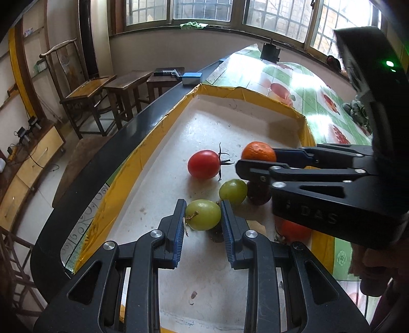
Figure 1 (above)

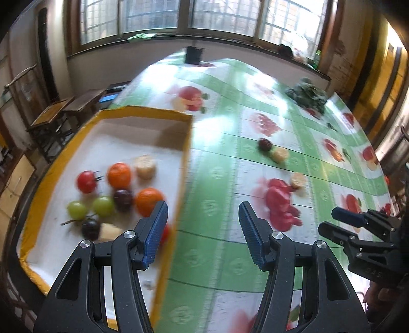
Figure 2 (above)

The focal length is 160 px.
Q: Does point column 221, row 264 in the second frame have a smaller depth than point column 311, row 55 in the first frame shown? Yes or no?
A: yes
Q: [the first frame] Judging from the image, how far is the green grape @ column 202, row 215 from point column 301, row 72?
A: 21.9 inches
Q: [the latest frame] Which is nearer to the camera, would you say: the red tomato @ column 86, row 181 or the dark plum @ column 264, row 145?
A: the red tomato
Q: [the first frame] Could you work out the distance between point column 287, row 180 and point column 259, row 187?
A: 2.2 inches
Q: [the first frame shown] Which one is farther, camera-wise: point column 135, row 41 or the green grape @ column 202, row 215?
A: point column 135, row 41
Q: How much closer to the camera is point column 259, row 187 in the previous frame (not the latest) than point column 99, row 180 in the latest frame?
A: 1.8 inches
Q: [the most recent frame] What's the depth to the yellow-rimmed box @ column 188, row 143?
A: 8.1 inches
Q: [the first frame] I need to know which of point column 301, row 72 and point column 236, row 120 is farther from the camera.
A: point column 301, row 72
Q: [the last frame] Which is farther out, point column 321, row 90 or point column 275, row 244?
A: point column 321, row 90
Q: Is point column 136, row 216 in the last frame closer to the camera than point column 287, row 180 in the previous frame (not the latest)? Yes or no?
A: no
